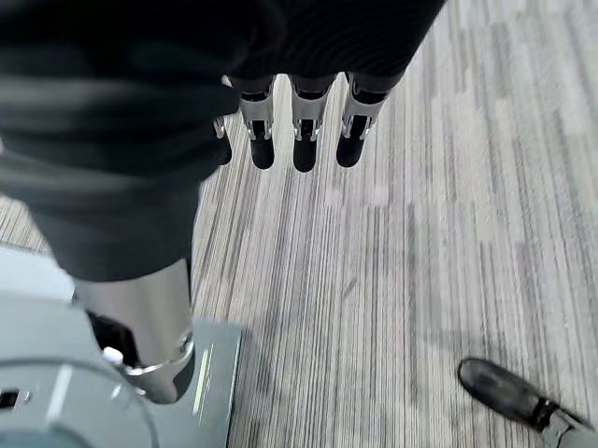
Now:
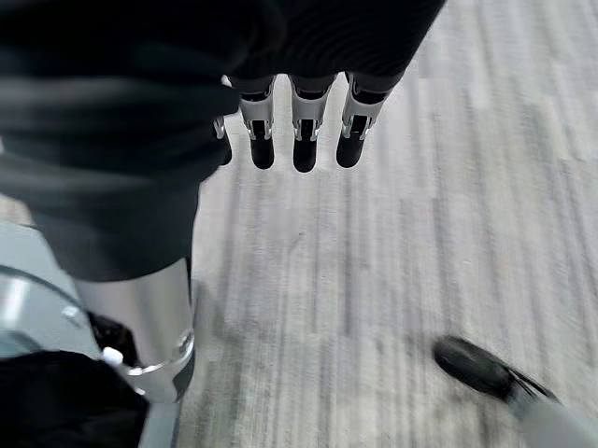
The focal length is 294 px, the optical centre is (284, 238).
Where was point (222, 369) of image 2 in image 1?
[270, 433]
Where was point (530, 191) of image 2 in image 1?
out of view
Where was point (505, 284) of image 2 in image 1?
out of view
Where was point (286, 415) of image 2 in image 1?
out of view
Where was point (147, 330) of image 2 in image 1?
on the gripper
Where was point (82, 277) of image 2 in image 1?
on the gripper
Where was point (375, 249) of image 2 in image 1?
[444, 303]
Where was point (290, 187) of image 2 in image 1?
[340, 226]
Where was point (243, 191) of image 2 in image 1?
[289, 230]
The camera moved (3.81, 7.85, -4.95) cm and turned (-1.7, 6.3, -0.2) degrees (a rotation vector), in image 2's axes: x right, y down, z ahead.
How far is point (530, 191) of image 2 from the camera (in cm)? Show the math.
Match in image 1: out of view, so can't triangulate
Depth by eye ≈ 58.7 cm
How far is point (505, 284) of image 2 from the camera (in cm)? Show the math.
Match in image 1: out of view, so can't triangulate
Depth by eye ≈ 55.0 cm
